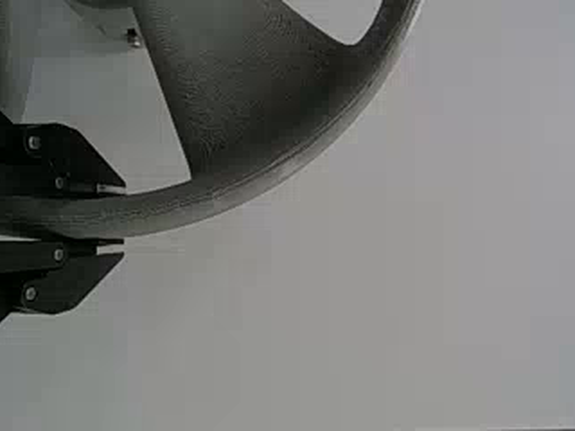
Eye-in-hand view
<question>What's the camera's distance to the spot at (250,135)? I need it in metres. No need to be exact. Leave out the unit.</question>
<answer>0.15</answer>
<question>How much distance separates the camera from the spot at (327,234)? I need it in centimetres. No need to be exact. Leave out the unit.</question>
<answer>28</answer>
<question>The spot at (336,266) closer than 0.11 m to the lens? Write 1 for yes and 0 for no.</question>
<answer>0</answer>
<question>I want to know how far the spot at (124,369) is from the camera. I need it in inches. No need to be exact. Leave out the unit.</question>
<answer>10</answer>
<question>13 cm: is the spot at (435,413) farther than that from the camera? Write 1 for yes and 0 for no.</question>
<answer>1</answer>
